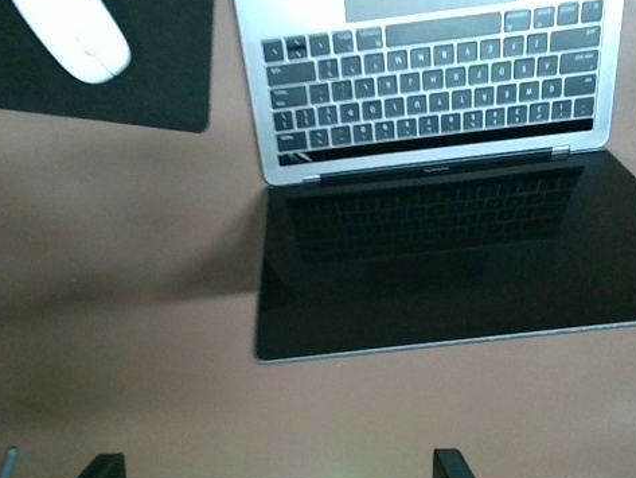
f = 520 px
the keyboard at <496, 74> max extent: 10.7 inches.
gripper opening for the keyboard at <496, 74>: 4.0 inches.
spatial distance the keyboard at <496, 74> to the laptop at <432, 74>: 2.1 inches.
